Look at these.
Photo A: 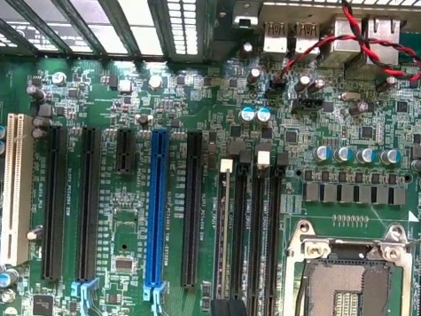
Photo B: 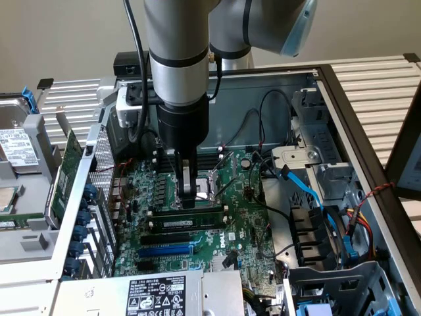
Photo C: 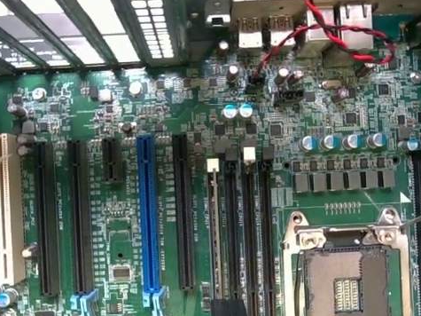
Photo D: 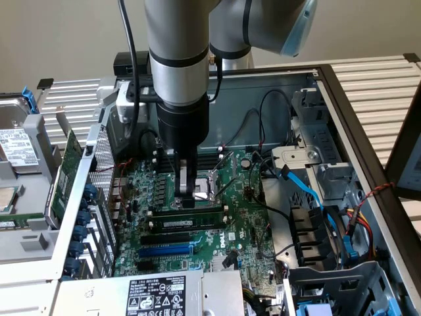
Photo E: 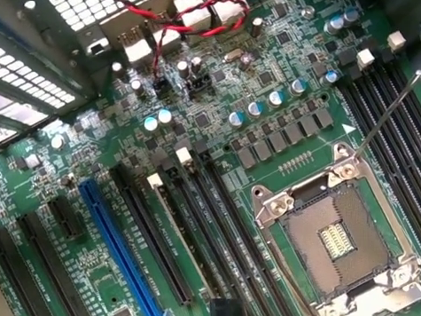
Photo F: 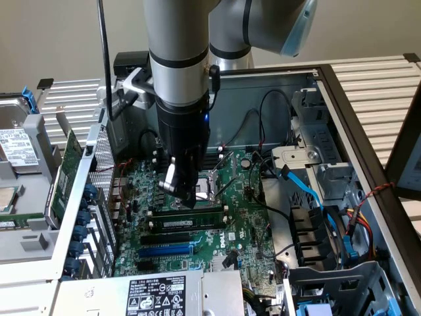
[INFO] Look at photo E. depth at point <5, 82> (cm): 14.4
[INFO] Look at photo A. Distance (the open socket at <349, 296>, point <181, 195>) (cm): 11.8
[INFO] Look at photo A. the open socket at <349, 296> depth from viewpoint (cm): 20.7
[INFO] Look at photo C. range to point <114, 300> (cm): 20.3
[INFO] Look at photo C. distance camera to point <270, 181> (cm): 20.7
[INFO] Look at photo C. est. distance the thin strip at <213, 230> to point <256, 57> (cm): 10.7
